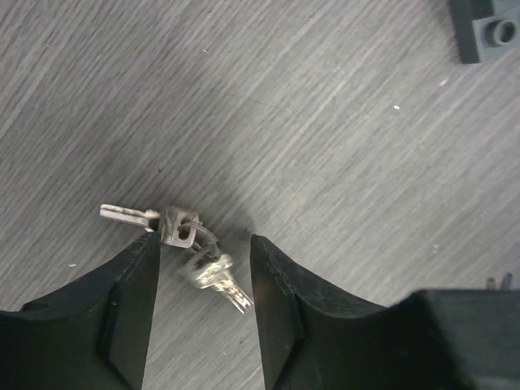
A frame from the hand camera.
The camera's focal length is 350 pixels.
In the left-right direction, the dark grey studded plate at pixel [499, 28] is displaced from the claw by 0.11 meters to the right.
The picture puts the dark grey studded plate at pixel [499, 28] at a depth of 0.13 meters.
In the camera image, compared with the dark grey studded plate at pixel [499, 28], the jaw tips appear lower.
